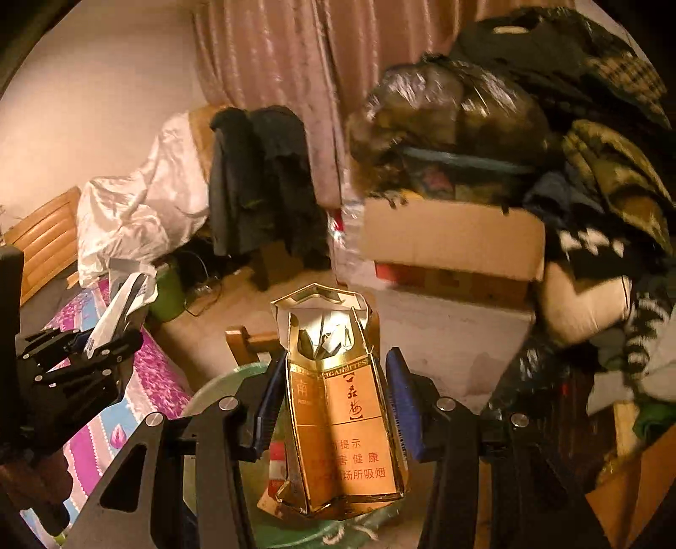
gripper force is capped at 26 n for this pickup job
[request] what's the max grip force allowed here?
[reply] 26 n
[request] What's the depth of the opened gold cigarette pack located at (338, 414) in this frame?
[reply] 0.105 m
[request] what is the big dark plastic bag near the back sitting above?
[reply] it's above a brown cardboard box, on top of the pile.
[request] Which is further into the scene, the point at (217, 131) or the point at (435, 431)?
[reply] the point at (217, 131)
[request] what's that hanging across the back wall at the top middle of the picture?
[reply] it's a pinkish-brown curtain.
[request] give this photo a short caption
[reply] gripper holding an empty cigarette pack
